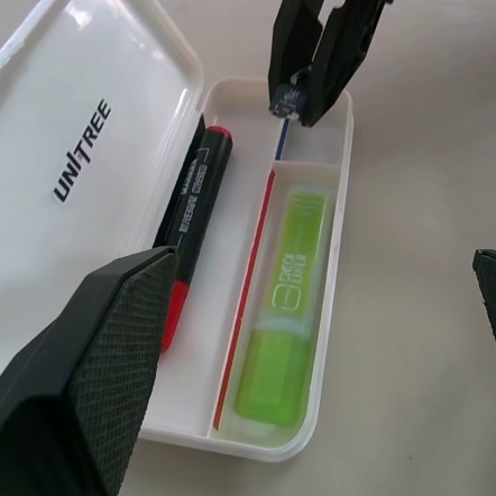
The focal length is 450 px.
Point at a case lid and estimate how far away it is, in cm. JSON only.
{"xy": [66, 141], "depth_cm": 17.2}
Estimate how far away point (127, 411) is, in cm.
7.2
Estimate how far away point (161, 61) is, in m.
0.23
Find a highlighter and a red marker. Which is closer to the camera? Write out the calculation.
Highlighter: pixel (273, 377), depth ≈ 18.2 cm
Red marker: pixel (201, 186), depth ≈ 22.0 cm
Comparison: 18.2 < 22.0
Closer: highlighter
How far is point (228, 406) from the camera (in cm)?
17.9
